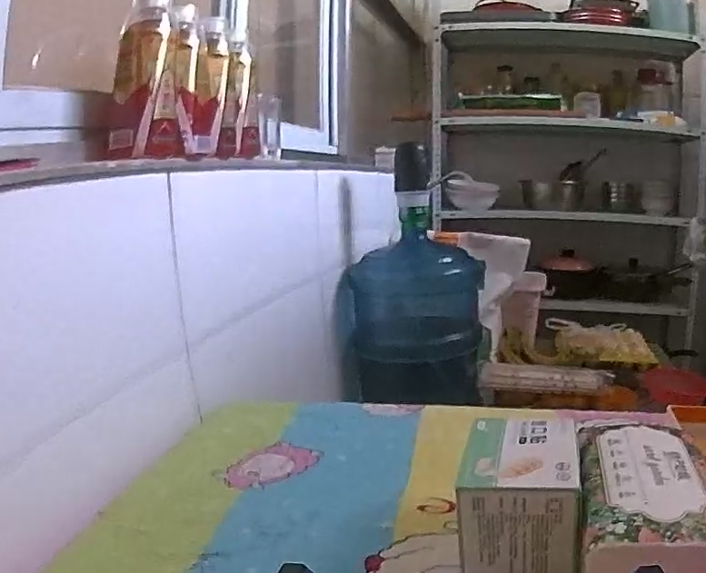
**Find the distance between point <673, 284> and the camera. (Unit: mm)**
1912 mm

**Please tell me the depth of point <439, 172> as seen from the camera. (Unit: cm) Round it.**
202 cm

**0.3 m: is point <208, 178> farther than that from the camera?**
yes

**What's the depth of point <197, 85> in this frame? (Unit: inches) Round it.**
24 in

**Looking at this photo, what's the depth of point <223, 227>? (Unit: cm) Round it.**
68 cm

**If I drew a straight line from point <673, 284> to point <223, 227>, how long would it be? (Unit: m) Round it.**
1.84 m

